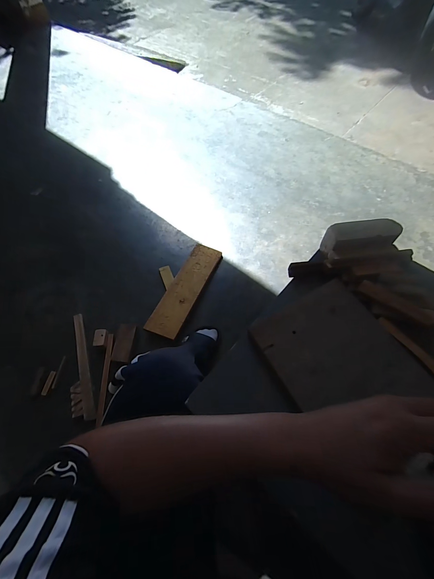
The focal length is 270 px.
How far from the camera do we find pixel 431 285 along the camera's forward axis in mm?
393

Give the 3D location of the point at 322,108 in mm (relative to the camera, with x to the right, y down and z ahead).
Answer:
(782, -1344, 1993)

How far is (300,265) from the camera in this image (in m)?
0.415

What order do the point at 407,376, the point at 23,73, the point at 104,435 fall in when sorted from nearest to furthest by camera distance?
the point at 104,435 < the point at 407,376 < the point at 23,73

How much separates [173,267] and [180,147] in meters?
0.799

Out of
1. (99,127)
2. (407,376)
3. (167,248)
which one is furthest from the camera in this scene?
(99,127)

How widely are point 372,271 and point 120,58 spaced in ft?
8.235

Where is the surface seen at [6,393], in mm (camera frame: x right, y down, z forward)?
(-639, 317, 814)

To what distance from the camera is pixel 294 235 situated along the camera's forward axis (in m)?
1.142

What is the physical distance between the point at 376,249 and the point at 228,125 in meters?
1.460

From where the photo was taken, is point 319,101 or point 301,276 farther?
point 319,101

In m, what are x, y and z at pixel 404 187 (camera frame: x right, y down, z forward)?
(0.887, -0.480, 1.268)

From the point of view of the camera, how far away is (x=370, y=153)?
1.406 metres

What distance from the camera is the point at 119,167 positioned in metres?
1.404

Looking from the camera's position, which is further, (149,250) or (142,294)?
(149,250)

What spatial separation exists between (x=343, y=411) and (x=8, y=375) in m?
0.995

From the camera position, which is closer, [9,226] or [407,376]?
[407,376]

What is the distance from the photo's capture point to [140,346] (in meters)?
0.875

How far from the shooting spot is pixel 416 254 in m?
1.076

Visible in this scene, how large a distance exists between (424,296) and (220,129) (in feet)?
4.865

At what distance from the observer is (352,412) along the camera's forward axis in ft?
0.716

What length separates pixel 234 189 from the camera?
1.281 metres

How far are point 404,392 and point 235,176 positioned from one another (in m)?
1.211
